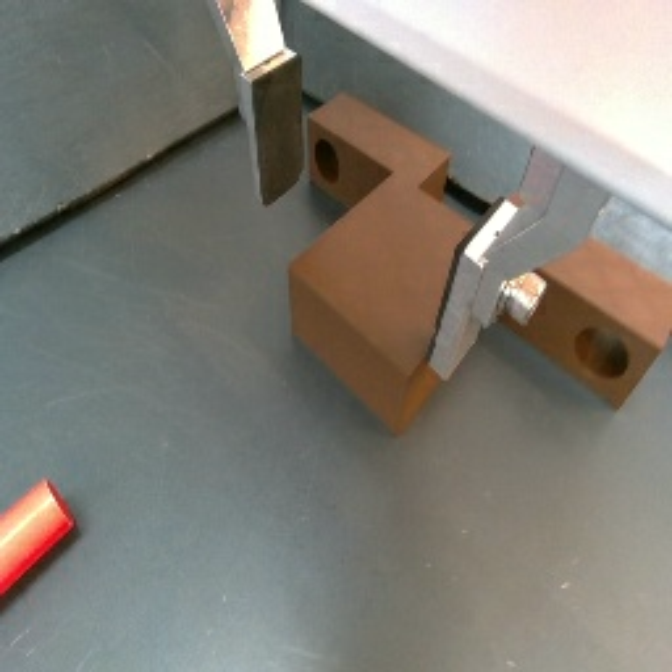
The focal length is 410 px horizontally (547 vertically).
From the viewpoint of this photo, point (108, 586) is 130 millimeters away.
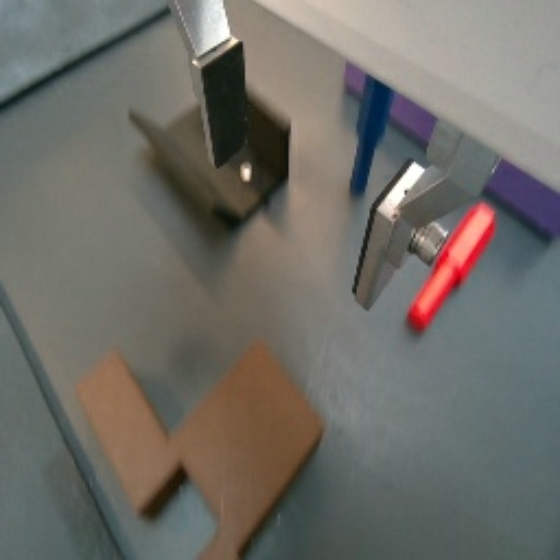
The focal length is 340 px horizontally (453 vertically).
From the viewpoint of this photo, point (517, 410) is 233 millimeters away.
